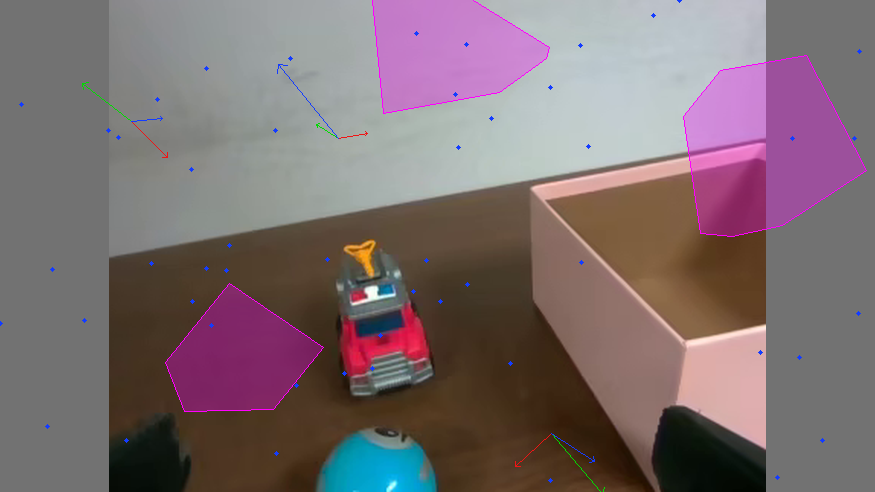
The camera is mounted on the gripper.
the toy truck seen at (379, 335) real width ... 2.0 in
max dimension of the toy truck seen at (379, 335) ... 4.3 in
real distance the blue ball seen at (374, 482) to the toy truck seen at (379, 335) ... 4.8 in
